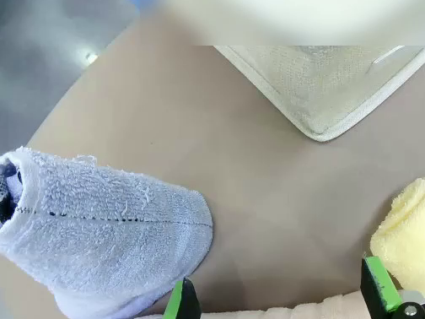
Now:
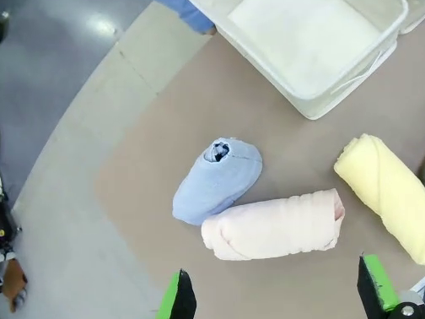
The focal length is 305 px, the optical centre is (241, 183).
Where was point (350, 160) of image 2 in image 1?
[413, 230]
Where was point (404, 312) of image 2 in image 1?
on the gripper
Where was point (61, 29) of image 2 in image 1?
[40, 52]
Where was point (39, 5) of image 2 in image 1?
[23, 26]
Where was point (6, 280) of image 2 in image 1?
out of view
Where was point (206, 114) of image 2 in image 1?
[122, 130]
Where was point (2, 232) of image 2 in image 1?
out of view
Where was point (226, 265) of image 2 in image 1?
out of view
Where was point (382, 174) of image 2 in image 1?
out of view
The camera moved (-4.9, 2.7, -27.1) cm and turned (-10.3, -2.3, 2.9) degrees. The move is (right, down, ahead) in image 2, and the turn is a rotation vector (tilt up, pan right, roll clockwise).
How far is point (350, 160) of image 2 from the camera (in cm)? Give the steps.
Match in image 1: (413, 230)
Lens distortion: too large to triangulate
Depth: about 42.7 cm
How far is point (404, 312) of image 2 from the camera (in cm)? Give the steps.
Match in image 1: it moves with the camera, so can't triangulate
Depth: about 8.8 cm
